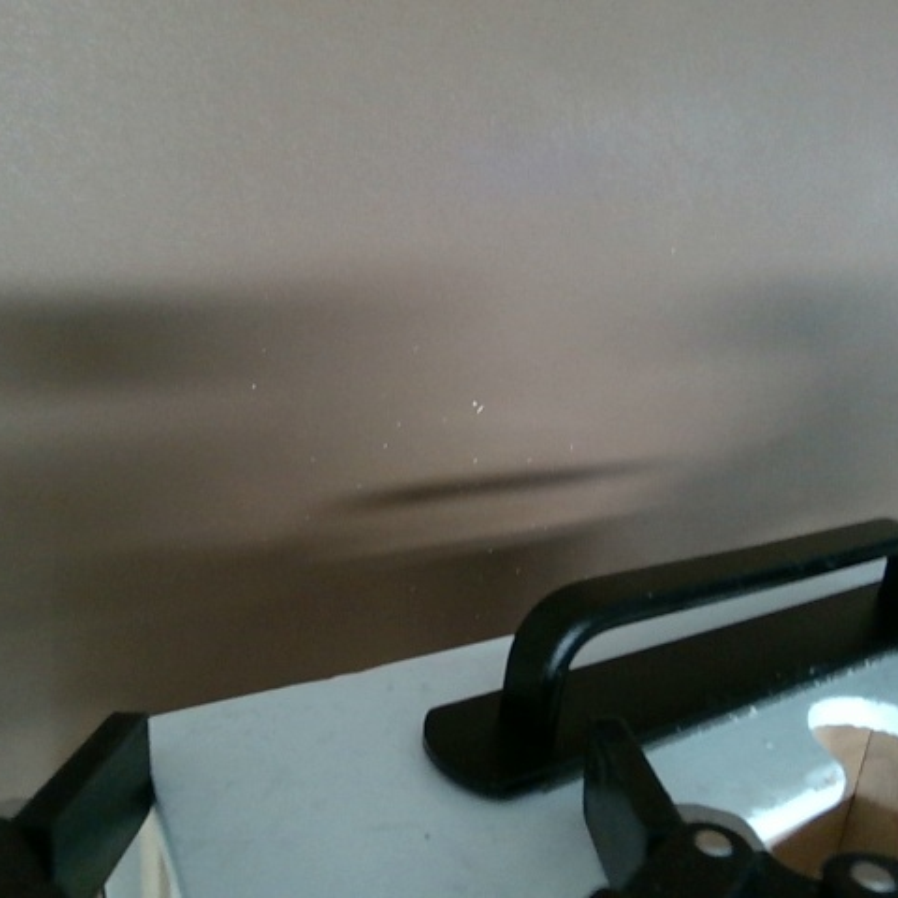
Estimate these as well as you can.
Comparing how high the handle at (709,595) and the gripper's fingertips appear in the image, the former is higher.
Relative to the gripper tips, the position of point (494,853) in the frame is lower.
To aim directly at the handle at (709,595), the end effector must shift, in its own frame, up.
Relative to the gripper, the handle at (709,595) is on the right.
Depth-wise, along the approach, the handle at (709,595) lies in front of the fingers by 11 mm.
